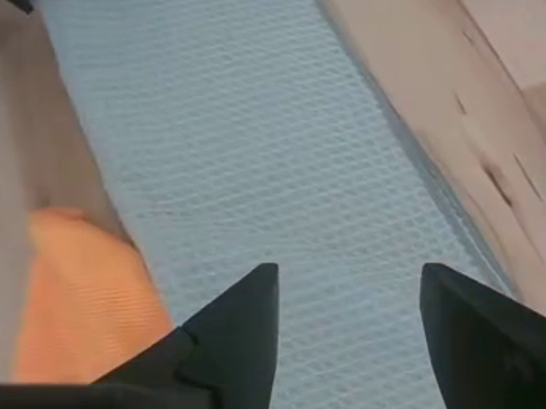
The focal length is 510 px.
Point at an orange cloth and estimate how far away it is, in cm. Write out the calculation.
Pixel: (94, 322)
Edges: (26, 294), (164, 308)
Size in the image = √((164 - 26)² + (308 - 294)²) = 139 px
Physical size ≈ 6.7 cm
Distance from the camera = focal length · physical size / size in the image = 510 · 6.7 / 139 = 24.6 cm
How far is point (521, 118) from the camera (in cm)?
32.1
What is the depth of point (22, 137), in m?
0.283
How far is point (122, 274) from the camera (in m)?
0.254
